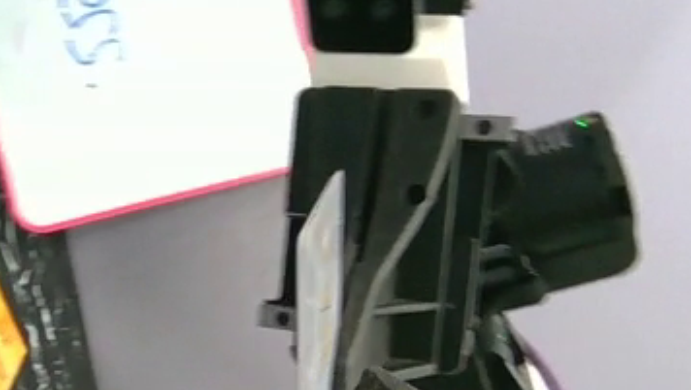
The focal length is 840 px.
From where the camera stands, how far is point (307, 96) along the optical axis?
0.327 meters

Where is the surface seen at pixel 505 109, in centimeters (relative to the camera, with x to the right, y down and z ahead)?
(13.0, -7.1, 77.7)

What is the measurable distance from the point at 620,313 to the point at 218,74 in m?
0.402

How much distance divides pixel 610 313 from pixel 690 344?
67 millimetres

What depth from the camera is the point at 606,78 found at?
2.520ft

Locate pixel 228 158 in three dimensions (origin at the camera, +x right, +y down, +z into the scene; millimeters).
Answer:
(-102, -32, 729)

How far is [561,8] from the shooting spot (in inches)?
30.14

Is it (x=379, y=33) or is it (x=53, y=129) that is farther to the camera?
(x=53, y=129)

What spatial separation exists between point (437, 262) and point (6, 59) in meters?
0.455

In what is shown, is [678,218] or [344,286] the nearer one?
[344,286]

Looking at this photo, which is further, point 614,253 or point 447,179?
point 614,253

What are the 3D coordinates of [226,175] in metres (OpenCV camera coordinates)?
(-0.104, -0.017, 0.727)

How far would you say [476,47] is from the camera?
772 millimetres

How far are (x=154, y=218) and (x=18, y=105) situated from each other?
0.679 ft

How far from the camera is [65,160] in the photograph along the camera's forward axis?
652 mm

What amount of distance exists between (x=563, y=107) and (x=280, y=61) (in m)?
0.241

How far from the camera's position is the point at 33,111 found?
640mm

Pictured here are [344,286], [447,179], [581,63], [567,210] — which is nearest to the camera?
[344,286]

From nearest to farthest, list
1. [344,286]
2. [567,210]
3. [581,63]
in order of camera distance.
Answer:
[344,286] < [567,210] < [581,63]

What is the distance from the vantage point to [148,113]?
69.3 cm

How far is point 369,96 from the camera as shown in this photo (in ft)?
1.032

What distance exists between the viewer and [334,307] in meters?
0.259

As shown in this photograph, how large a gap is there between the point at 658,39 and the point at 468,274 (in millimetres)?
513
